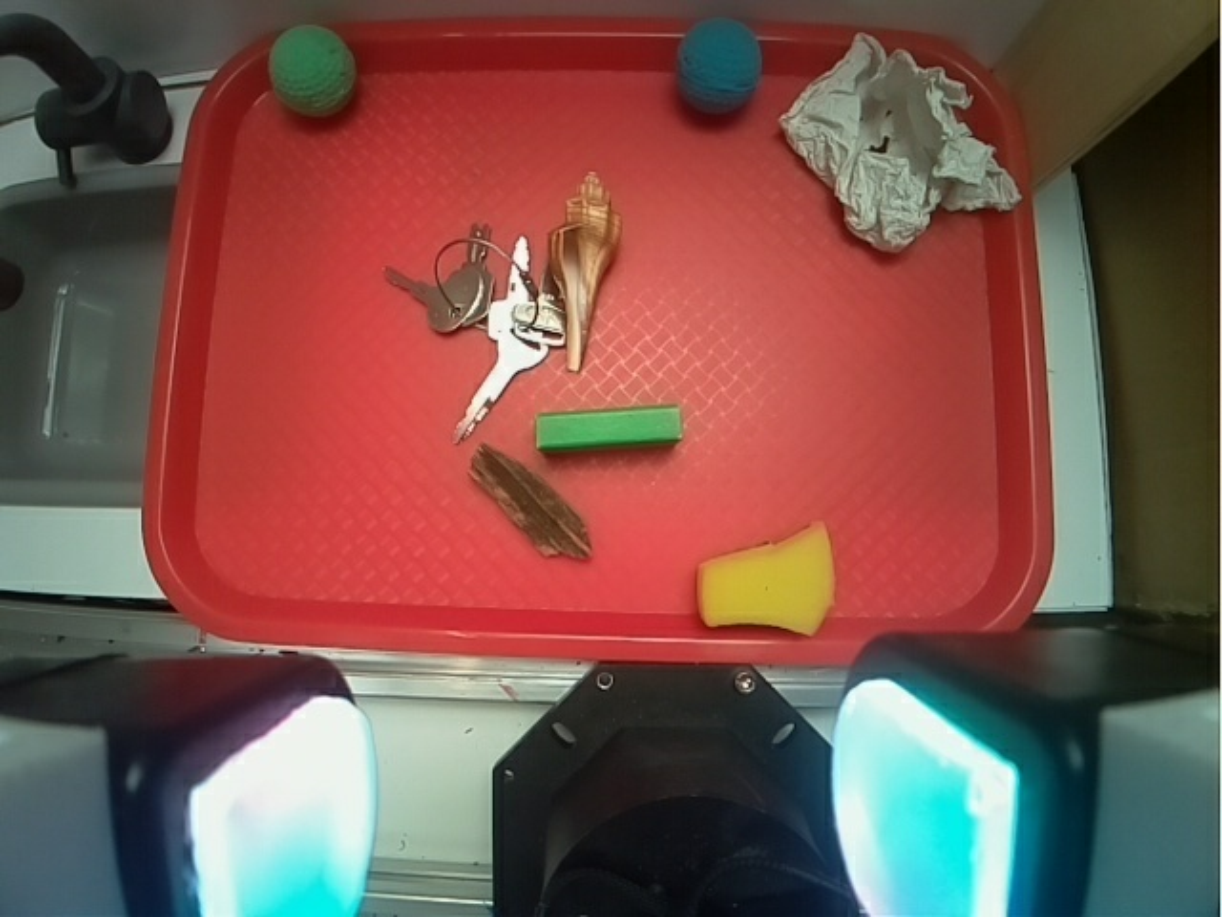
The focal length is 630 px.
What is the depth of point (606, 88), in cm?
31.4
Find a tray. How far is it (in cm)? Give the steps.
Location: (860, 381)
Opposite edges: (161, 330), (1043, 350)
Size in pixels = sqrt((1043 - 161)**2 + (350 - 330)**2) = 882 px
Physical size ~ 41.9 cm
Depth = focal length * physical size / size in pixels = 630 * 41.9 / 882 = 29.9 cm
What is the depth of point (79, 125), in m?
0.283
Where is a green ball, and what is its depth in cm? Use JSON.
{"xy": [312, 67], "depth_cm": 28.6}
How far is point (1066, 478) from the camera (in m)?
0.297
